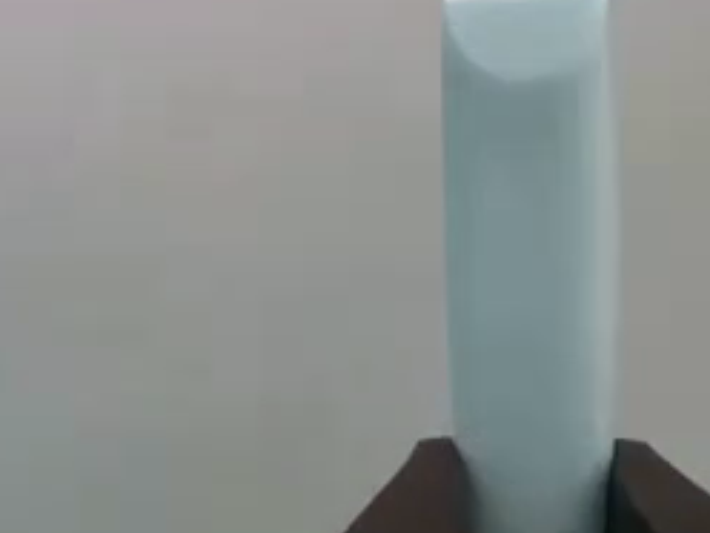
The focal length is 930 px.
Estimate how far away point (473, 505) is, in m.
0.101
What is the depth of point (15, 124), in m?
0.256
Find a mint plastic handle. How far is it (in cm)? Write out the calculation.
Location: (525, 199)
Edges: (454, 406), (611, 403)
Size in pixels = √((611 − 454)² + (406 − 403)²) = 157 px
Physical size ≈ 1.7 cm
Distance = focal length × physical size ÷ size in pixels = 930 × 1.7 ÷ 157 = 10.1 cm
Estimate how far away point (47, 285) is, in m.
0.243
